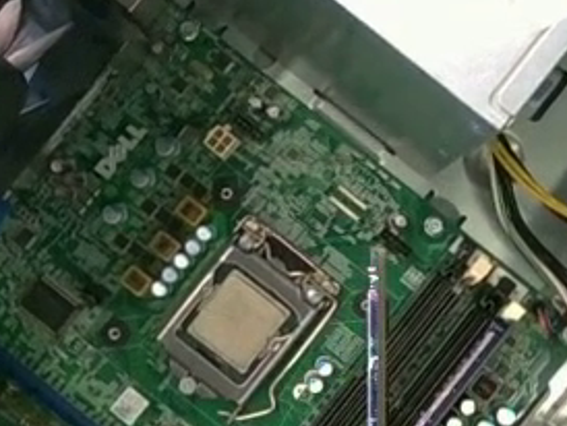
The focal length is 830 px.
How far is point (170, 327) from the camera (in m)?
0.337
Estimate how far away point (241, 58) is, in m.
0.344
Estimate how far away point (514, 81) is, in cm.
20.4
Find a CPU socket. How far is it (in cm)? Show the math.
Location: (261, 302)
Endpoints: (202, 384), (299, 250)
Size in the image = √((299 − 202)² + (384 − 250)²) = 165 px
True size ≈ 6.8 cm
Depth = focal length × true size ÷ size in the image = 830 × 6.8 ÷ 165 = 34.2 cm
